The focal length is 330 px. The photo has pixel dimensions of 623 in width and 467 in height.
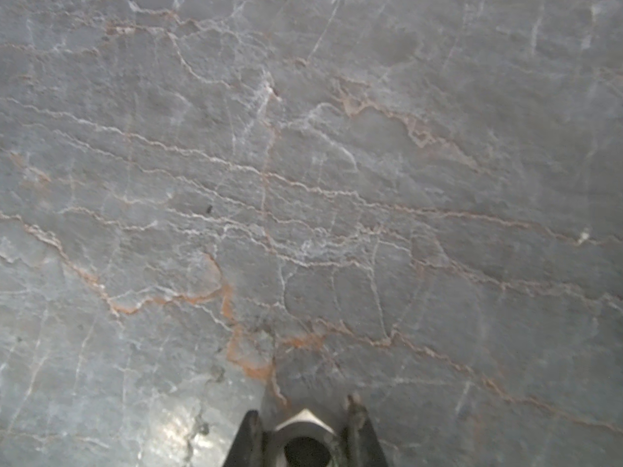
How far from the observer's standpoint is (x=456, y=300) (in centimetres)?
10.0

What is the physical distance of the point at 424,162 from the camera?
104 mm

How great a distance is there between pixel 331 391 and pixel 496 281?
0.189 feet

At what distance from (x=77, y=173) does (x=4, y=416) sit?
79 mm

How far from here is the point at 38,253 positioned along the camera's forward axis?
0.364 feet

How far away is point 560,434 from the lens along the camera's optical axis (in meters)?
0.094

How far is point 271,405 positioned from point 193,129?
8.7cm

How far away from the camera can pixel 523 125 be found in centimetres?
10.3

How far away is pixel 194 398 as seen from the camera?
0.103 m

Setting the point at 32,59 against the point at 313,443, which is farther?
the point at 32,59

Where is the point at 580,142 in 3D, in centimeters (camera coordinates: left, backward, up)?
(-8.0, -10.2, 2.5)

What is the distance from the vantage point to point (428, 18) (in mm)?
109

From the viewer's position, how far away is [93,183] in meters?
0.112

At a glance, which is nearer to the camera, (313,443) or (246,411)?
(313,443)

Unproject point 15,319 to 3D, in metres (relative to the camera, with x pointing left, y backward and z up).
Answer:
(0.100, -0.109, -0.027)

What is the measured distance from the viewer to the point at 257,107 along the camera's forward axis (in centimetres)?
11.0

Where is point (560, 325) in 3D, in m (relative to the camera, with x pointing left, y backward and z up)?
(-0.071, -0.097, -0.025)

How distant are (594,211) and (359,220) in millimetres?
68

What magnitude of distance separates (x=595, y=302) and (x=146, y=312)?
0.135m

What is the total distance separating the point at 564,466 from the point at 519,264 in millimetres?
54
